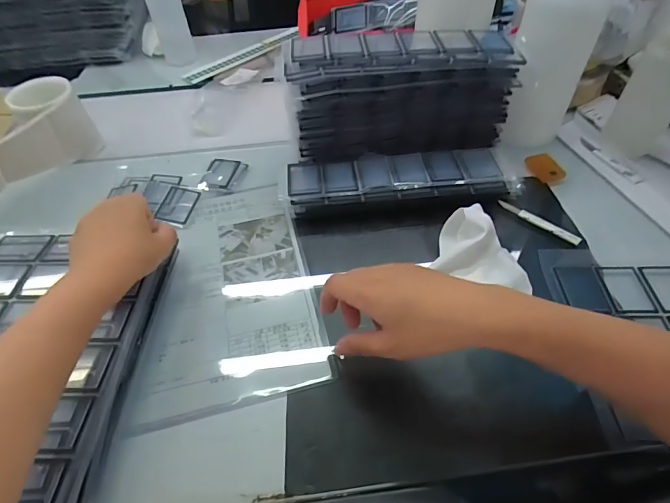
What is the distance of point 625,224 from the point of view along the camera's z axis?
532mm

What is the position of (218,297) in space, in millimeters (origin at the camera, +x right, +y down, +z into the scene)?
(-134, 52, 459)

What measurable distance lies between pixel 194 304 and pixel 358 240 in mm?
212

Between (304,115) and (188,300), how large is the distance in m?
0.264

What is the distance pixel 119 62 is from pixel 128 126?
0.279 m

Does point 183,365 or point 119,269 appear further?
point 183,365

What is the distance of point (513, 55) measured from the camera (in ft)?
1.631

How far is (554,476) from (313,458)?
87.8cm

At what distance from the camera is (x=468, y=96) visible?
0.527 m

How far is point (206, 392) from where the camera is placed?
0.384 m

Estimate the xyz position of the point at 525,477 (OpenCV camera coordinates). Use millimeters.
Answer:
(470, 557, 985)

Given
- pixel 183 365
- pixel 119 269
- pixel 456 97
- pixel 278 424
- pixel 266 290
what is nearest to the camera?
pixel 119 269

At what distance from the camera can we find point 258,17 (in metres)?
1.091

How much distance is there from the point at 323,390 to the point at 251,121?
1.790 feet

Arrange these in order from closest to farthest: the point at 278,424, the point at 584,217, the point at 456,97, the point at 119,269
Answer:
1. the point at 119,269
2. the point at 278,424
3. the point at 456,97
4. the point at 584,217

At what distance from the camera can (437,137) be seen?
1.846 ft

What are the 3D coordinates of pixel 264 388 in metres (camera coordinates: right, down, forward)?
(-0.068, 0.132, 0.387)

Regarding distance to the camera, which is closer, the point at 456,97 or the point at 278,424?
the point at 278,424

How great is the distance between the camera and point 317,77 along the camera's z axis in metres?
0.484

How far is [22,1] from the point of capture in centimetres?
74.8

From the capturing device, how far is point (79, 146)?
61.7 cm

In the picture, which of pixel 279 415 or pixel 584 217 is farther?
pixel 584 217

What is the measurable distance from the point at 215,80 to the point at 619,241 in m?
0.735
